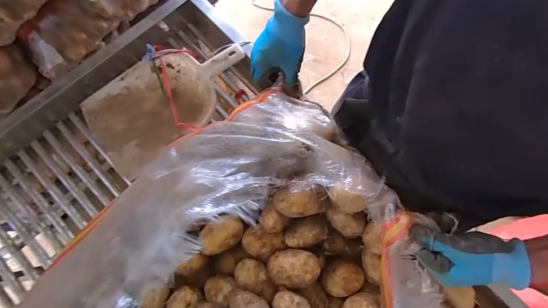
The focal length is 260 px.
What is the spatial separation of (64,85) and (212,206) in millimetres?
419

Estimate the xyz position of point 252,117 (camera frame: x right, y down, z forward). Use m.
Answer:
(-0.035, -0.059, 0.412)

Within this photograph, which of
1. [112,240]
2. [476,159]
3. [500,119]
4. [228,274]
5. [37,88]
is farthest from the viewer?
[37,88]

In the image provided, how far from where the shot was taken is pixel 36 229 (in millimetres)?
493

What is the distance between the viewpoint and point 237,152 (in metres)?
0.399

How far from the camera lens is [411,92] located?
246 millimetres

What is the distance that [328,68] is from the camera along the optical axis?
1.603 meters

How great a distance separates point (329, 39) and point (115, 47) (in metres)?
1.432

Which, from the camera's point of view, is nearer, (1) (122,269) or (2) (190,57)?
(1) (122,269)

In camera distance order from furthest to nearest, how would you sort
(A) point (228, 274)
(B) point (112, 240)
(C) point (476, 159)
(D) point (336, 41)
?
(D) point (336, 41), (A) point (228, 274), (B) point (112, 240), (C) point (476, 159)

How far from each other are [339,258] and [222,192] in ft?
0.748

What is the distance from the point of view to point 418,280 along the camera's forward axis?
36.9 centimetres

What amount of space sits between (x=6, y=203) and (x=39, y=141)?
5.25 inches

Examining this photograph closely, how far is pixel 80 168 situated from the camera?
525mm

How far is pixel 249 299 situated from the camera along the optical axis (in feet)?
1.147

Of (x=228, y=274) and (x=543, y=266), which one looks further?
(x=228, y=274)

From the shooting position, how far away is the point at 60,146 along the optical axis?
0.533 m

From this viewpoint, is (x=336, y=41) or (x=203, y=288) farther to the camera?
(x=336, y=41)

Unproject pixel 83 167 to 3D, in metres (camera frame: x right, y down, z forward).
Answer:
(-0.389, 0.027, 0.526)

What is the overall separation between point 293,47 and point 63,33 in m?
0.738

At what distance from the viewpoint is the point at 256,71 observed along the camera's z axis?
43.4 centimetres

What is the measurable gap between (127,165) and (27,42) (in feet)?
1.906

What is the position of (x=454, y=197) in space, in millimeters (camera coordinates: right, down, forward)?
(239, 57, 340)
